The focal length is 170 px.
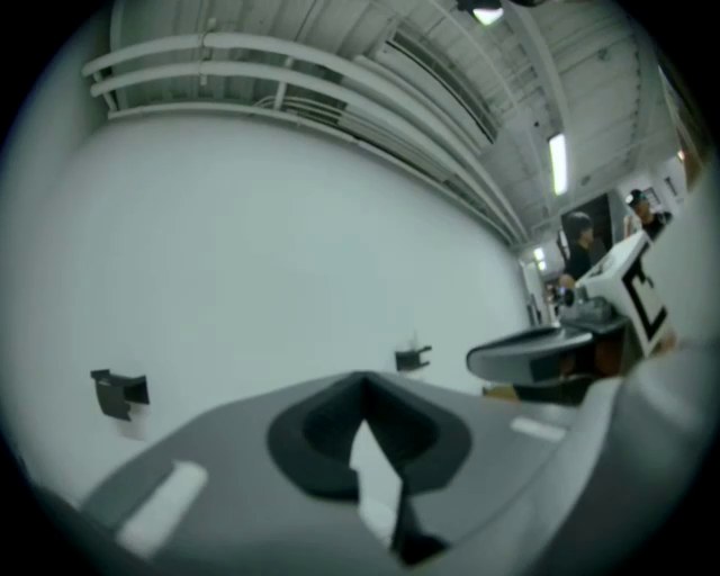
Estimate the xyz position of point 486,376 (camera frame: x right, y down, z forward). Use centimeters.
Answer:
(10.1, 7.1, 11.1)

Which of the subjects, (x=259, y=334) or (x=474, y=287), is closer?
(x=259, y=334)

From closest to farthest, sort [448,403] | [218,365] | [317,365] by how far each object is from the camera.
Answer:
[448,403] → [218,365] → [317,365]

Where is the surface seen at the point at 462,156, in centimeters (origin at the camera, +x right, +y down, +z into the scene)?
(90.0, -119.2, 116.0)

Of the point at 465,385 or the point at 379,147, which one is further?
the point at 379,147

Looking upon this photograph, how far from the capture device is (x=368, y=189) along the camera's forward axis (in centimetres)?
98.3

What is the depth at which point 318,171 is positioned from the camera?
0.817m

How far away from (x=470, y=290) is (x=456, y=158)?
1.235 metres

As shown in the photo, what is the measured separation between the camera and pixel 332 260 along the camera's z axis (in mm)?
716

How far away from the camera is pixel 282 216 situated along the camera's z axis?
2.120ft

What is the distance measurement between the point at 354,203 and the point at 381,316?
63.2 centimetres

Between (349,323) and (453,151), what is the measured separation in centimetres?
166.7

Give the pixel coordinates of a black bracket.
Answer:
[117,394]

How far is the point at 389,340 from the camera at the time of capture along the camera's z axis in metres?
0.754

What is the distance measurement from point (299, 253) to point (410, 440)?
678 mm

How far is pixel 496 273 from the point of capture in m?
1.935

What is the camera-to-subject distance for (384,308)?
788mm

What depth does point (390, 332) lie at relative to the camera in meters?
0.771
